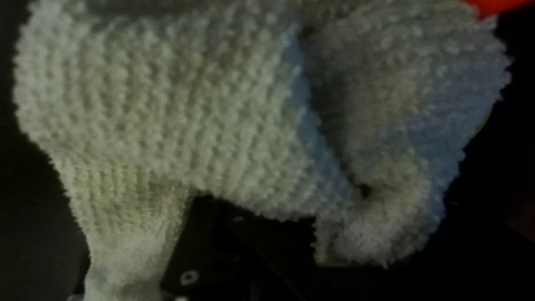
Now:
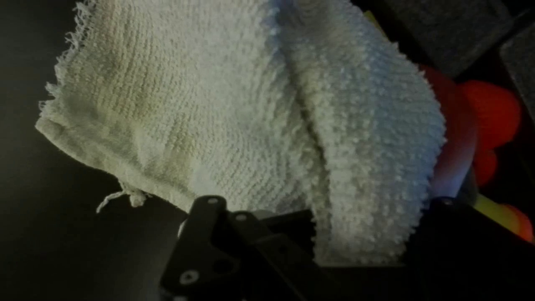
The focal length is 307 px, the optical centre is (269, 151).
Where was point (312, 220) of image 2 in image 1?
moved
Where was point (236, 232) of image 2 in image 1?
on the gripper
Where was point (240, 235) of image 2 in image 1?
on the gripper
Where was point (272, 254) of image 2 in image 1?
on the gripper
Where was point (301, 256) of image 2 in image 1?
on the gripper
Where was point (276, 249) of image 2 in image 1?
on the gripper
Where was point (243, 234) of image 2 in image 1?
on the gripper
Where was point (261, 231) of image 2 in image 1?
on the gripper
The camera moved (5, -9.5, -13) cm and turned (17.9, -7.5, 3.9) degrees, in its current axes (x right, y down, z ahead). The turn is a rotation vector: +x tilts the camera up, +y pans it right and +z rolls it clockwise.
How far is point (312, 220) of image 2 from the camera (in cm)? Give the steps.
Same point in image 1: it moved, so can't triangulate
Depth ≈ 12.0 cm
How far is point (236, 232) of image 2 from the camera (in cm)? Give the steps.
Same point in image 1: it moves with the camera, so can't triangulate
Depth ≈ 10.8 cm
